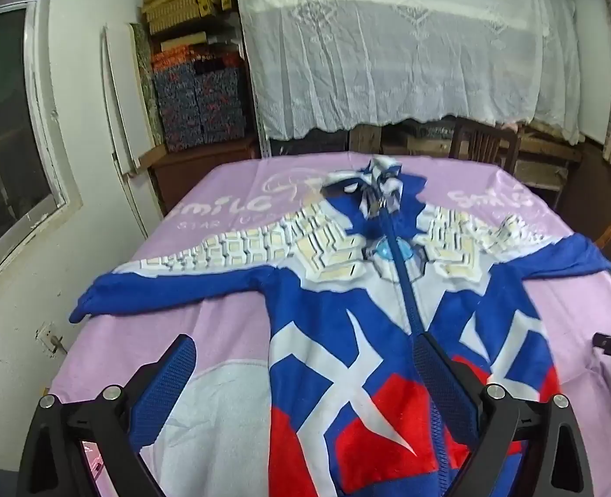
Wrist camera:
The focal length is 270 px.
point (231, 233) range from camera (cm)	41
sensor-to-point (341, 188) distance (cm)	48
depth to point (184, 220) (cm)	48
